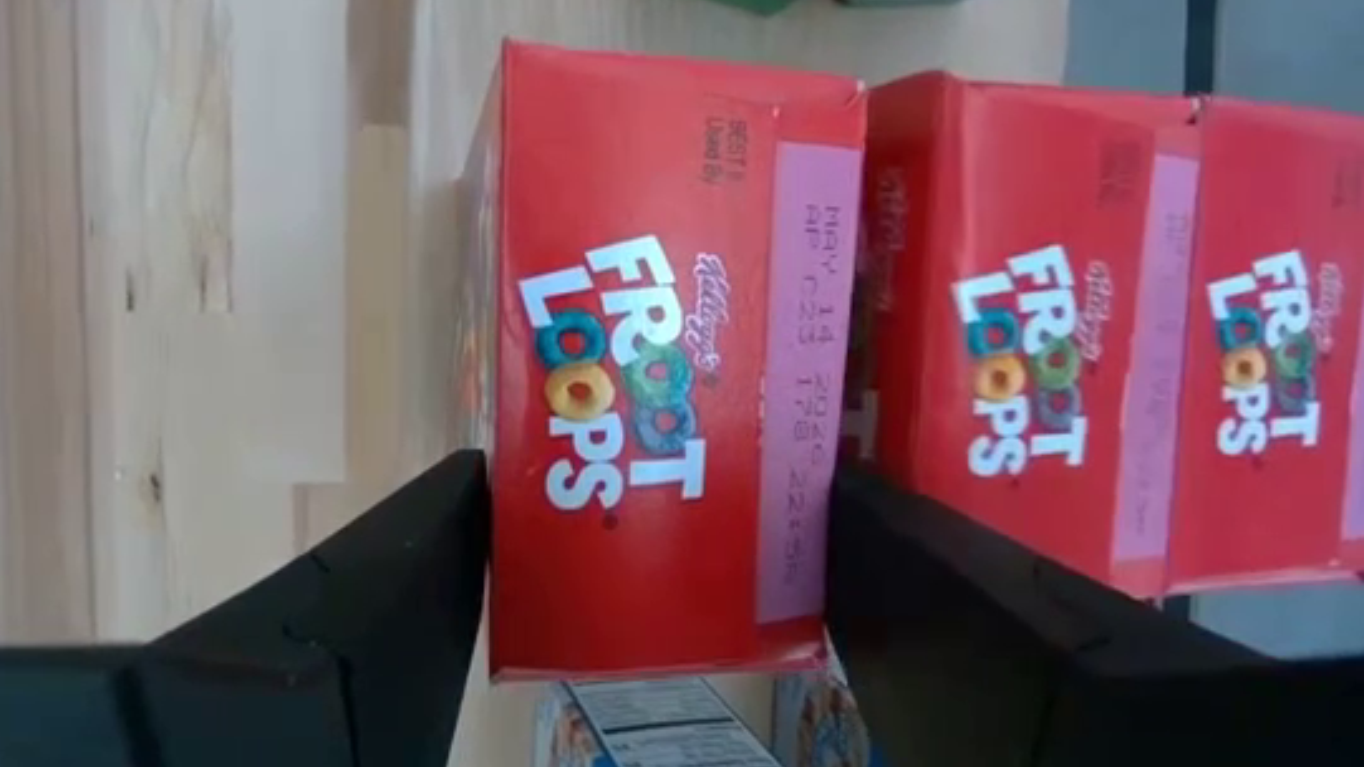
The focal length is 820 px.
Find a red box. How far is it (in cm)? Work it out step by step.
Location: (1274, 468)
Opposite edges: (1270, 107), (1270, 581)
Size in pixels = 581 - 107 = 474 px
Actual size ≈ 6.7 cm
Distance from the camera = focal length * actual size / size in pixels = 820 * 6.7 / 474 = 11.6 cm
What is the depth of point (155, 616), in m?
0.328
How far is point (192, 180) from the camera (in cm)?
32.1
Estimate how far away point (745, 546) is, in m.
0.093
